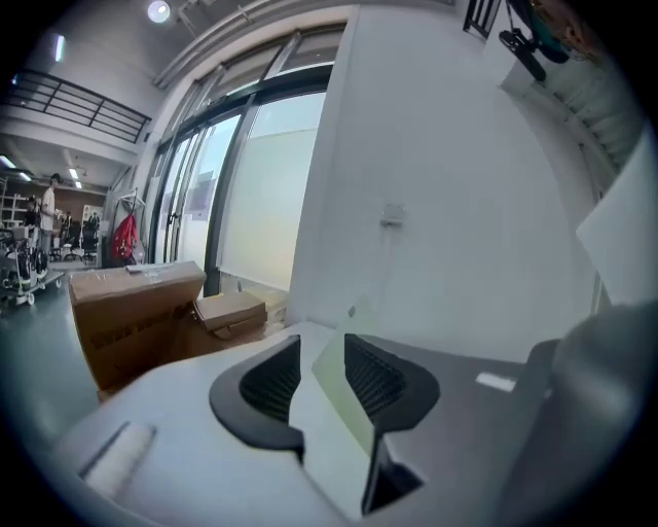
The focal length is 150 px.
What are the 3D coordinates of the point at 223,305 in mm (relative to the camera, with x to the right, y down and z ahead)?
(-397, 178, 530)

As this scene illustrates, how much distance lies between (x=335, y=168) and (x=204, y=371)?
0.82 m

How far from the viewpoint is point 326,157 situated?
0.61 metres

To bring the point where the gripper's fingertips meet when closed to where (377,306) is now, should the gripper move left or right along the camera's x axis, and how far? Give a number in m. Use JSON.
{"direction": "right", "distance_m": 0.203}

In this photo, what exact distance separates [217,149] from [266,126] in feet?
2.02

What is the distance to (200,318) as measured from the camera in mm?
419

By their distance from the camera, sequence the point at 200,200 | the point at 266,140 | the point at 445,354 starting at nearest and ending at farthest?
the point at 445,354
the point at 266,140
the point at 200,200

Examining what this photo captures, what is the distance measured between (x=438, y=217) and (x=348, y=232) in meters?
0.37

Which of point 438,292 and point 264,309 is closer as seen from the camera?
point 438,292

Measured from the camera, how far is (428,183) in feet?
1.71

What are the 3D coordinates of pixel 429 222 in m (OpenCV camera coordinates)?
(0.407, -0.144, 0.527)

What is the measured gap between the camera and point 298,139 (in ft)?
3.36

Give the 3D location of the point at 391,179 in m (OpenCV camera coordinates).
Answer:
(0.271, -0.328, 0.562)

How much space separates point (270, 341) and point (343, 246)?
0.44 meters

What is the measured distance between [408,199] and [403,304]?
417 mm

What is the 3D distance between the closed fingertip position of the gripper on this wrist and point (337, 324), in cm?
56.2

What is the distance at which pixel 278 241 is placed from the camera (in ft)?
3.44

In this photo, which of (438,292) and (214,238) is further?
(214,238)

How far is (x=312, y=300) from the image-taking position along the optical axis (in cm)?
65.1

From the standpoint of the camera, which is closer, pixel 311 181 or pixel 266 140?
pixel 311 181

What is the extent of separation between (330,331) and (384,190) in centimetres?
60.8

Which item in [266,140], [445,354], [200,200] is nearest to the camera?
[445,354]

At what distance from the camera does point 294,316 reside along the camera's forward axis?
654 mm

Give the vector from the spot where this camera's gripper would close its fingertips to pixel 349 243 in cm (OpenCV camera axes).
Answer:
(8.9, -11.9, 50.1)

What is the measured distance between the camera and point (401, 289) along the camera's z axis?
0.56 meters

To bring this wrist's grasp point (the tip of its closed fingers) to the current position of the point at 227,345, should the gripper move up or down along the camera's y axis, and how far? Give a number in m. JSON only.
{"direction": "down", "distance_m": 0.231}

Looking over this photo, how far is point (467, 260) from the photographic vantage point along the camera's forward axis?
484 millimetres
